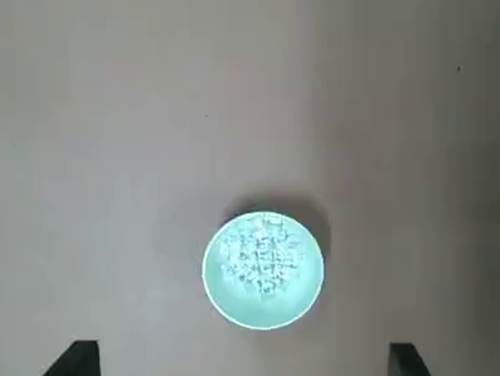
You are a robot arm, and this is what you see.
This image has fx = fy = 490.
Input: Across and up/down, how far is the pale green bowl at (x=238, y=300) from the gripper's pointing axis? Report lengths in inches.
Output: 1.6 in left; 5.2 in down
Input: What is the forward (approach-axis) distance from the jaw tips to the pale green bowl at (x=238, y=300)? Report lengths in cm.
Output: About 41.1 cm
